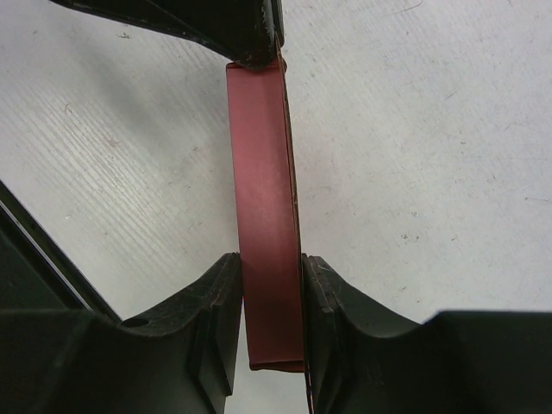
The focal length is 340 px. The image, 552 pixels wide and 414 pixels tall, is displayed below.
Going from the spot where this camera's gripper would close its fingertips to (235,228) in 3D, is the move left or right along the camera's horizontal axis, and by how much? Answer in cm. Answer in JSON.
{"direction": "left", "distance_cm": 2.3}

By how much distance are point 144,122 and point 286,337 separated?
159 millimetres

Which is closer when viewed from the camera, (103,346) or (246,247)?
(103,346)

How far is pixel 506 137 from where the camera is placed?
254mm

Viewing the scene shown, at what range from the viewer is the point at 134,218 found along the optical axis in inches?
8.59

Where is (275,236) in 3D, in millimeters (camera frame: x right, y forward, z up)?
(1, 136, -12)

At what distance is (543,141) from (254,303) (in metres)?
0.264

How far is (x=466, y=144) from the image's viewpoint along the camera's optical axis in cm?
25.0

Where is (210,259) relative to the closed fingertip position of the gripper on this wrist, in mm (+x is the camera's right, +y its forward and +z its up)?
(-39, 78, -17)

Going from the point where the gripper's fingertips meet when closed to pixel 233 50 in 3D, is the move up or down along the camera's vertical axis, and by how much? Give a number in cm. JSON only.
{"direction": "up", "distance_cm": 7.4}

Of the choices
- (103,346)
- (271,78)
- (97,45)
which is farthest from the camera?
(97,45)

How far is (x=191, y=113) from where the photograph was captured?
0.219 m

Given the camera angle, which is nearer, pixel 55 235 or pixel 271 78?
pixel 271 78

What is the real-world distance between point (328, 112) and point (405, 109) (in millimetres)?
58

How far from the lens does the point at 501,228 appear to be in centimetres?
25.9

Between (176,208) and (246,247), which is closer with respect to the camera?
(246,247)

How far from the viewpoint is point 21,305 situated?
211 mm

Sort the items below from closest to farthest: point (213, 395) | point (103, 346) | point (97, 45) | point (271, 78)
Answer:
point (103, 346), point (213, 395), point (271, 78), point (97, 45)

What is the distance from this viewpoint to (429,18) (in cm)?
23.9

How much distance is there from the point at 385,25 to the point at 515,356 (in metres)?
0.254

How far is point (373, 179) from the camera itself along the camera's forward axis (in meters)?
0.241

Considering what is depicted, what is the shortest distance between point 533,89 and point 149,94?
0.279 m

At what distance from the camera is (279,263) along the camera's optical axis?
0.136m

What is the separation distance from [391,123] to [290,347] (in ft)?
0.567

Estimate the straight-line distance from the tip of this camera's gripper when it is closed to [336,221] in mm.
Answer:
101

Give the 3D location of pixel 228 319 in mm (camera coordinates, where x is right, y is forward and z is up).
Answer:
(-15, 113, -38)

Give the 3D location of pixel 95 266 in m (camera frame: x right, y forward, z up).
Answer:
(-0.115, 0.217, -0.039)
